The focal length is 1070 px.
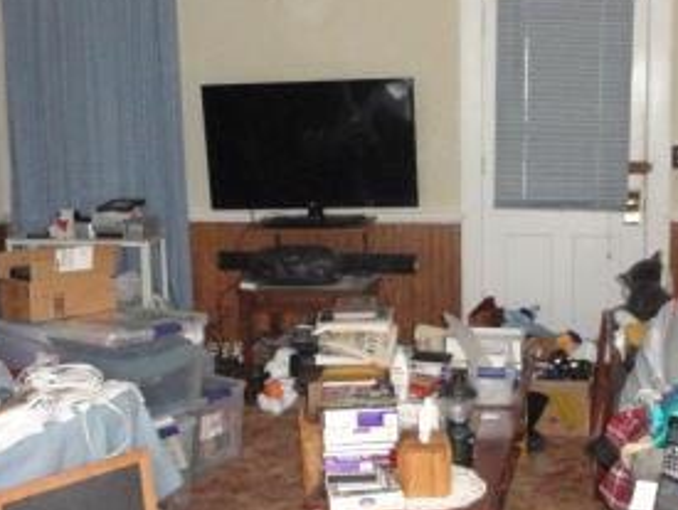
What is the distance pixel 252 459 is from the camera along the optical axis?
14.0ft

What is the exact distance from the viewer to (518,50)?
5108mm

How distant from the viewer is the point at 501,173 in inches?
206

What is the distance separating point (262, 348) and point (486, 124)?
1.53 meters

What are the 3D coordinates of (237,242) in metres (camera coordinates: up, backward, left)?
(0.06, -5.44, 0.51)

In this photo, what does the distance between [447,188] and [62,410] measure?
9.00 ft

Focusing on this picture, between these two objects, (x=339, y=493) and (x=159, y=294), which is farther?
(x=159, y=294)

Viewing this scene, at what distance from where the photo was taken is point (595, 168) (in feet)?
16.7

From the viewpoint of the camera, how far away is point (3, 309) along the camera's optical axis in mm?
4499

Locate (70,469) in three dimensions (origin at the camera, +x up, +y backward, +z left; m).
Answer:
(-0.55, -2.77, 0.68)

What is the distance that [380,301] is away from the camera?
5.25m

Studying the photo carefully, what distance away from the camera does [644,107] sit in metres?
5.00

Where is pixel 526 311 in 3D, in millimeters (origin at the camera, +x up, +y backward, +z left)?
(-264, -5025, -880)

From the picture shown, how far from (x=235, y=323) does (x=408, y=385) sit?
94.7 inches

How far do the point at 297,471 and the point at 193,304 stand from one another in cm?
162

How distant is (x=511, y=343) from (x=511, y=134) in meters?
1.48

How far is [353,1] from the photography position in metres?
5.20

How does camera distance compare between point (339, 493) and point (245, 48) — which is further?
point (245, 48)

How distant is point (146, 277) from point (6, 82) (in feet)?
4.31

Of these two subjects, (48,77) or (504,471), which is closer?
(504,471)

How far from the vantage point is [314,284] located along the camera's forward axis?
485cm
